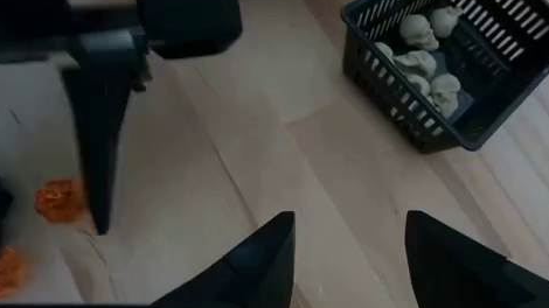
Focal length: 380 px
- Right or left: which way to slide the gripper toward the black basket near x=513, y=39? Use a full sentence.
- Relative to the end effector, the black basket near x=513, y=39 falls on the right.
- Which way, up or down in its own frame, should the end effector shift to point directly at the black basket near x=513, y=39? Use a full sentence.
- To aim directly at the black basket near x=513, y=39, the end effector must shift, in its own frame, up.
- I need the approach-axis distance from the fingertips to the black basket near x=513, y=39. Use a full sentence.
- Measured along the approach axis, the fingertips are short of the black basket near x=513, y=39 by 219 millimeters.
